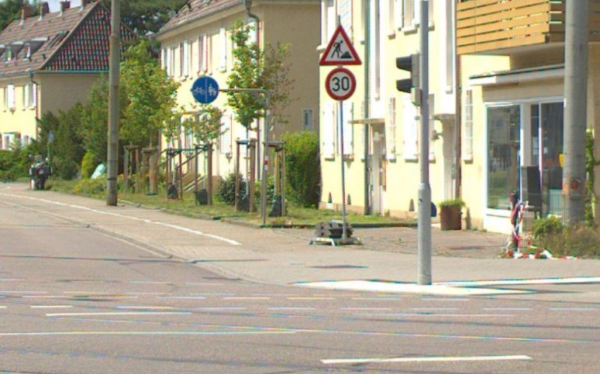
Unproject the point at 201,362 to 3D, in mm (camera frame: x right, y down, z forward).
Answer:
(-668, 1177, 17957)

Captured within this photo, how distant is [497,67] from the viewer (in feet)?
177

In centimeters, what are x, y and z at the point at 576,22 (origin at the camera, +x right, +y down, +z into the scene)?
(455, -270, 4375)

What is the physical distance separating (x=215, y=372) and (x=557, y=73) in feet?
103

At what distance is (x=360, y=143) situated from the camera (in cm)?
6998

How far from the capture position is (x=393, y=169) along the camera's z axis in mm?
64599

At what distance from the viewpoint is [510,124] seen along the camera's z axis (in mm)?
52765

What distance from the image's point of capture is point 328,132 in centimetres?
7244

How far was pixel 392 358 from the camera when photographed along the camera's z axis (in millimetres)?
17945

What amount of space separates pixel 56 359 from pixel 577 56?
3064 centimetres

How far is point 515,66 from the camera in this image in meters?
52.5

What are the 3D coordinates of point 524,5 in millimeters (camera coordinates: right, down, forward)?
(3990, -3219, 47242)

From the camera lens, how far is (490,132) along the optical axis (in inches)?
2150

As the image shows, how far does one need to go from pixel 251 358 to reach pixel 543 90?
32536mm

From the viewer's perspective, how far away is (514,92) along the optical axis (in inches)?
2068
